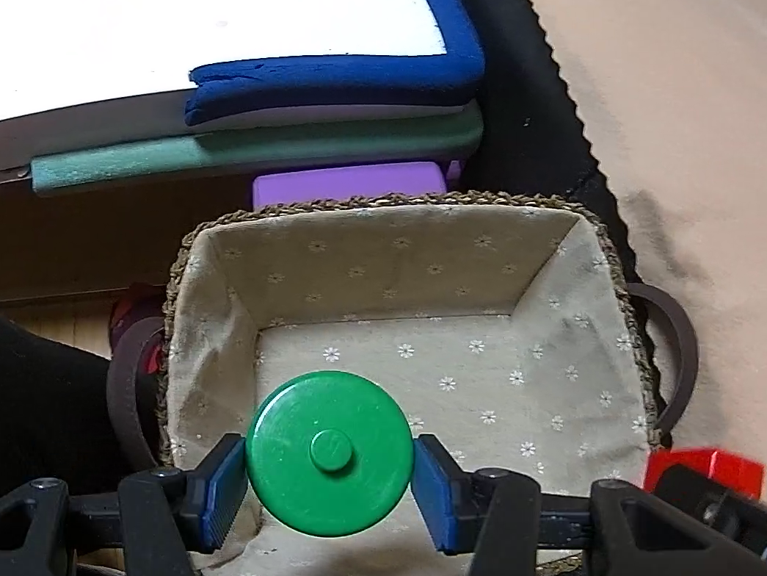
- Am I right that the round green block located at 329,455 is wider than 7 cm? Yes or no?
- No
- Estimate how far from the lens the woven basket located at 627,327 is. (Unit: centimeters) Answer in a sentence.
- In camera coordinates, the woven basket located at 627,327 has a depth of 25.3 cm.
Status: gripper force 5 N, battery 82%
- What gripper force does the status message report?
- The reported gripper force is 5 N.
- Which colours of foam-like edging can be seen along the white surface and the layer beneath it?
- Blue and pale green
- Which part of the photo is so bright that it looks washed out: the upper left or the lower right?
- The upper left
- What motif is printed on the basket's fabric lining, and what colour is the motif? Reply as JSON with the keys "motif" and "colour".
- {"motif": "flowers", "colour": "white"}
